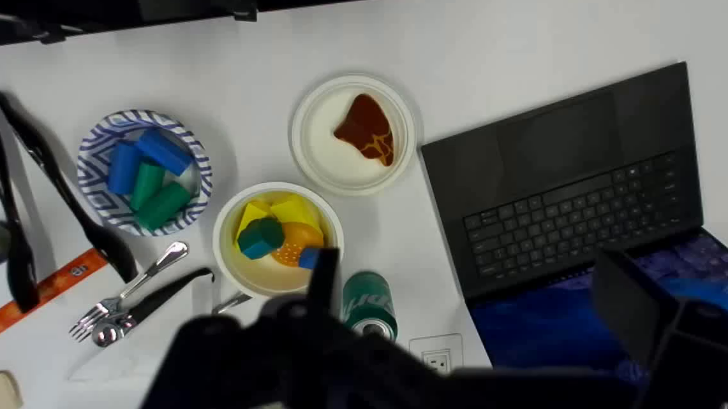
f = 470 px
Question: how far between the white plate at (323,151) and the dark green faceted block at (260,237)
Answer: That's roughly 135 mm.

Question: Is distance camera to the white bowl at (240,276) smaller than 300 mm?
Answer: No.

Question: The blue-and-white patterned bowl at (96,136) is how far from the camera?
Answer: Roughly 538 mm.

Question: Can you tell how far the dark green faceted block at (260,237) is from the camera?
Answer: About 549 mm.

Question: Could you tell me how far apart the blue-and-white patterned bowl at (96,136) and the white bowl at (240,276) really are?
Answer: I'd say 228 mm.

